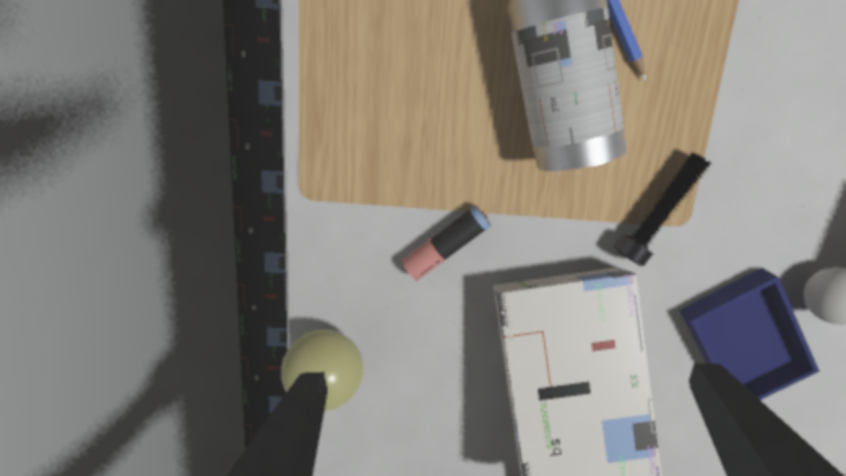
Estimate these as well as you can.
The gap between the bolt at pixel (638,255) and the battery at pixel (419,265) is 8.7 centimeters.
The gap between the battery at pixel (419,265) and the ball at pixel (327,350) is 6.3 centimeters.
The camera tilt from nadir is 17°.
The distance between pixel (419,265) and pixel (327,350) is 8.4 centimeters.
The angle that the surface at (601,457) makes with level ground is 13°.
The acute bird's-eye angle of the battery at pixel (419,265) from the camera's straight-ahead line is 49°.
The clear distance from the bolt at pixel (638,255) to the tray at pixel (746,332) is 5.5 centimeters.
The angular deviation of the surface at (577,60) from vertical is 90°.
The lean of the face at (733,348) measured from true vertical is 90°.
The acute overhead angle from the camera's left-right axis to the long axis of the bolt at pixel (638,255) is 59°.
